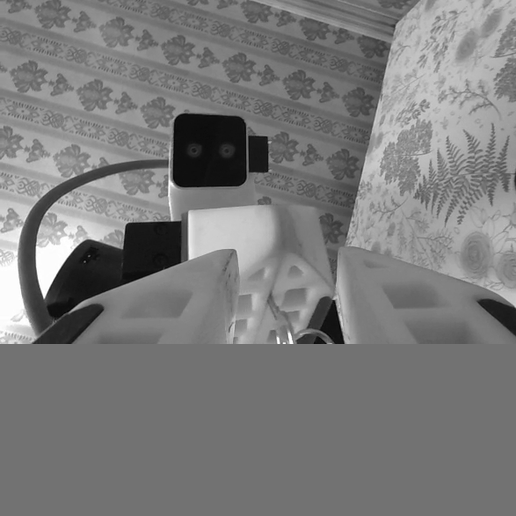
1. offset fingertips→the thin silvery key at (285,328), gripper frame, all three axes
left 1 mm, down 41 mm and forward 9 mm
